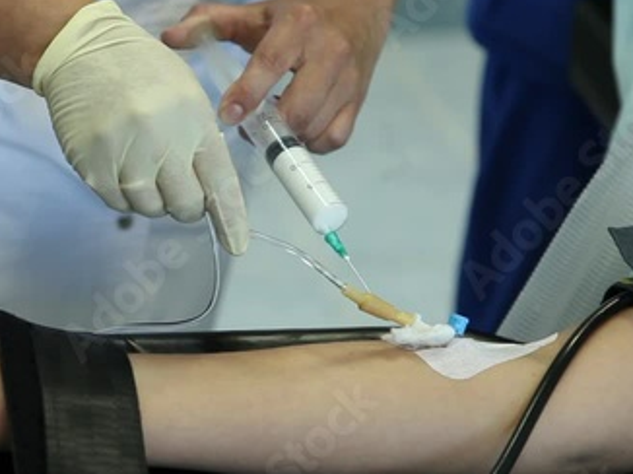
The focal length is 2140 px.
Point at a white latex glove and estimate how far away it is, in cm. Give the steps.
Location: (138, 123)
Endpoints: (63, 30), (243, 251)
Span in the image = √((243 - 63)² + (251 - 30)²) = 285 px
Physical span ≈ 18.5 cm
Distance = focal length × physical span / span in the image = 2140 × 18.5 / 285 = 138.9 cm
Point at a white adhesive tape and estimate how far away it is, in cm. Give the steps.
Location: (476, 356)
Endpoints: (426, 362), (556, 337)
Span in the image = √((556 - 426)² + (362 - 337)²) = 132 px
Physical span ≈ 8.5 cm
Distance = focal length × physical span / span in the image = 2140 × 8.5 / 132 = 137.8 cm
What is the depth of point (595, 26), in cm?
186.3
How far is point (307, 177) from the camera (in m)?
1.410
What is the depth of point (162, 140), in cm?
137.1
